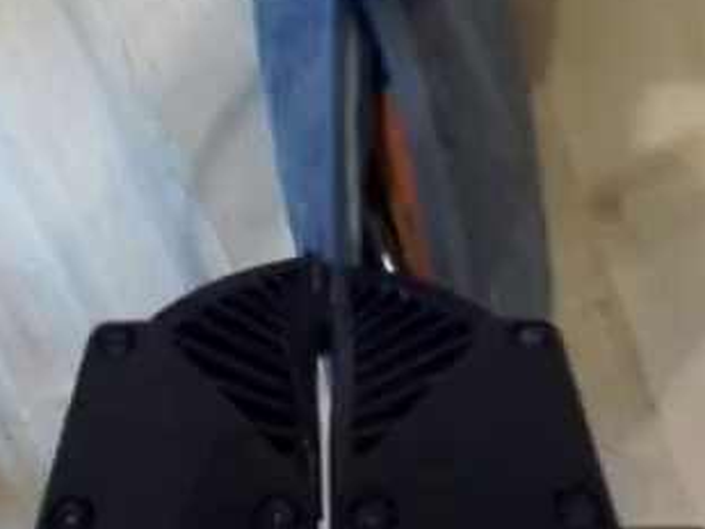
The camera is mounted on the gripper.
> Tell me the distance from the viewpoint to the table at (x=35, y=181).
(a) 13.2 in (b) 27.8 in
a
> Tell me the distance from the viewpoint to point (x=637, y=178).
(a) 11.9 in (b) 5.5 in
a
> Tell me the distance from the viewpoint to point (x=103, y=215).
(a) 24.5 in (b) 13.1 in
b
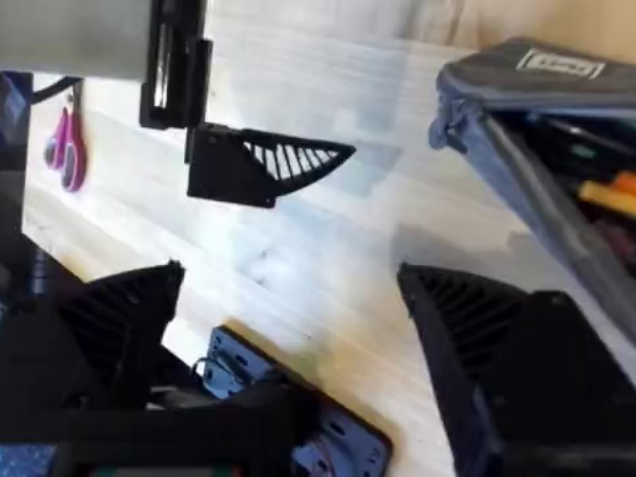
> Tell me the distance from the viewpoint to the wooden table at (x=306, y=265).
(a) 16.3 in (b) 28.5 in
a
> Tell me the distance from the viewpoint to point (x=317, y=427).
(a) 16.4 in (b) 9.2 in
a
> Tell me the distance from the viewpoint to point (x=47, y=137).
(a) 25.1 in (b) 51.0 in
a
